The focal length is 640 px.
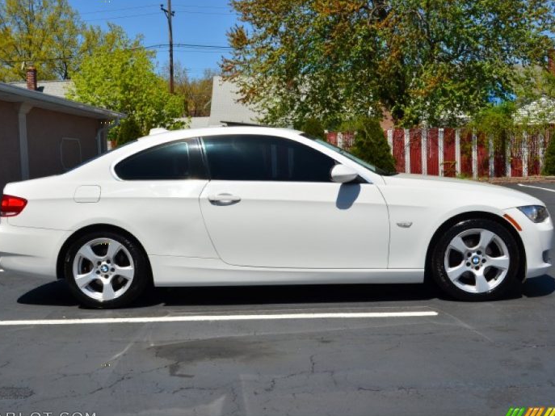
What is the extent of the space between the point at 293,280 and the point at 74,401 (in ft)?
7.64

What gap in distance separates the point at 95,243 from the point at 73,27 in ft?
181

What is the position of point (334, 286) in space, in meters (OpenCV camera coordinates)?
(0.58, 0.79, 6.45)

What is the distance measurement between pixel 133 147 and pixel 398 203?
2432mm

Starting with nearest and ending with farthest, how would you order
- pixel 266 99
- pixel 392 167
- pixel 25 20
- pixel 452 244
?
pixel 452 244, pixel 392 167, pixel 266 99, pixel 25 20

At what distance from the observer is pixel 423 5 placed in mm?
22758

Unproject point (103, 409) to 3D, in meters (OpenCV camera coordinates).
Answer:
(-0.97, 1.12, 3.54)

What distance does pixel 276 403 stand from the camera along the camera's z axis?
11.7ft

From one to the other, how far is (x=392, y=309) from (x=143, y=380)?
7.85 feet

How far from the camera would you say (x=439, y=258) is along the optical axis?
18.2ft

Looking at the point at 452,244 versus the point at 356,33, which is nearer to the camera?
the point at 452,244

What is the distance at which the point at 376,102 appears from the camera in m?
25.2

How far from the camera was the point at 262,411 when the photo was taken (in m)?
3.47

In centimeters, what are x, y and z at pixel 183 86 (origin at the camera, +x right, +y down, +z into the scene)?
(-1003, -1306, 6774)

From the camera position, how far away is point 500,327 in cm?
493

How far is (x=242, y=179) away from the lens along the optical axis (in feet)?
18.3

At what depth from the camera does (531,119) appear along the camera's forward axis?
2528cm

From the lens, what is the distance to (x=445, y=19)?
2350 cm

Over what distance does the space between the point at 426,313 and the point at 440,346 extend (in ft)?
2.79

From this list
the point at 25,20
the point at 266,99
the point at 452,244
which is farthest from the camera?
the point at 25,20

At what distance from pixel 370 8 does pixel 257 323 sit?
70.3ft

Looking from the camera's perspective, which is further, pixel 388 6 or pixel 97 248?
pixel 388 6

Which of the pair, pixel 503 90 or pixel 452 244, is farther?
pixel 503 90
